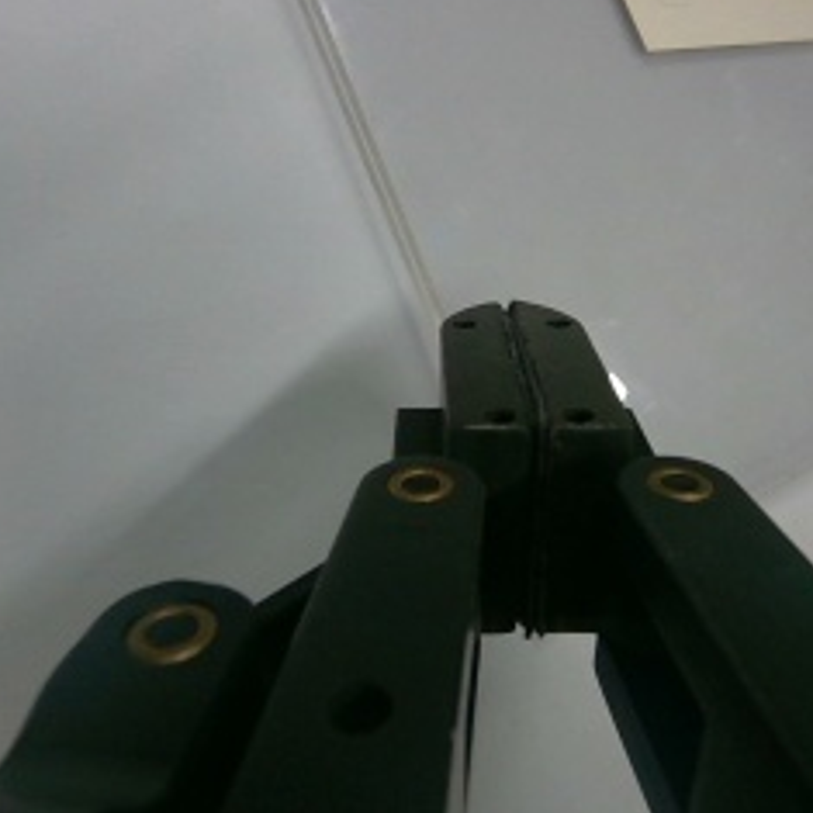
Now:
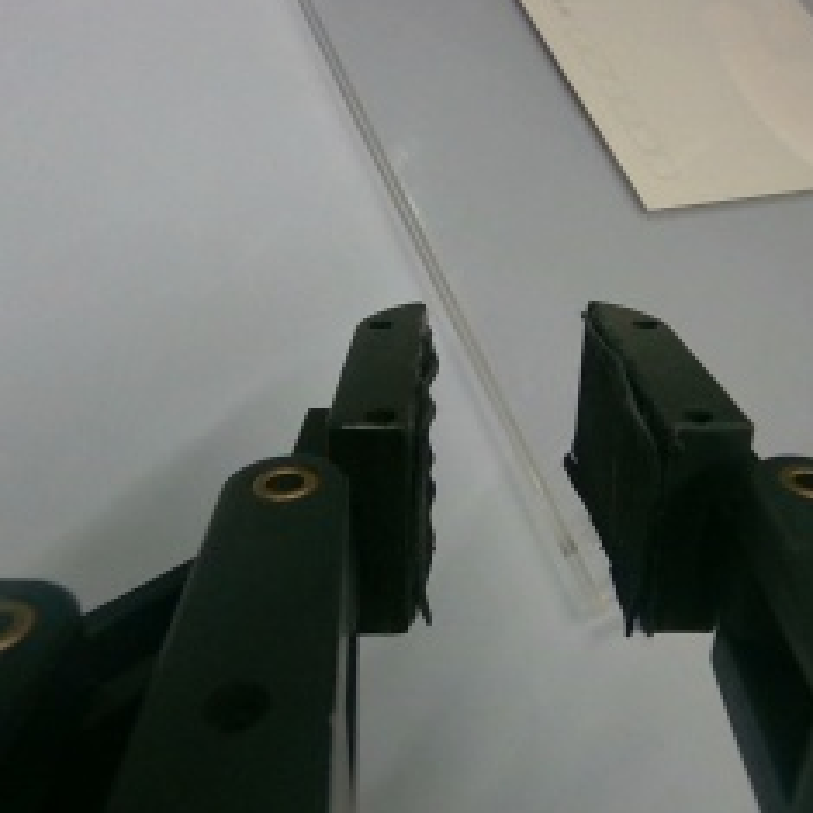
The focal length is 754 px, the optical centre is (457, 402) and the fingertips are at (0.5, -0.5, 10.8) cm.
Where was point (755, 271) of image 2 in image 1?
[771, 144]
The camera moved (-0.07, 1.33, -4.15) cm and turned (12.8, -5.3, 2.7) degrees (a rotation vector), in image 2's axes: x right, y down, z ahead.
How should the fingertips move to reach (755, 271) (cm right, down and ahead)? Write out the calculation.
Same point in image 1: (771, 144)
Lens distortion: small
With the camera's turn undone = (771, 144) rotated by (-12.8, 5.3, -2.7) degrees = (829, 299)
Disparity in x = 829 - 755 = 74 px
Pixels from centre = 829 - 457 = 372 px
Depth = (focal length * move right - pixels from centre * move ahead) / disparity = (754 * (-0.07) - 372 * (-4.15)) / 74 = (-52.78 - (-1543.8)) / 74 = 1491.02 / 74 = 20.1 cm
Right of the camera = (x - centre x) * depth / focal length = (755 - 457) * 20.1 / 754 = 7.9 cm
Down from the camera = (y - centre y) * depth / focal length = (271 - 402) * 20.1 / 754 = -3.5 cm
From the fingertips = (right, down, depth) - fingertips = (7.9, -3.5, 20.1) - (0.5, -0.5, 10.8) = (7.4, -3.0, 9.3) cm
Between the fingers? no
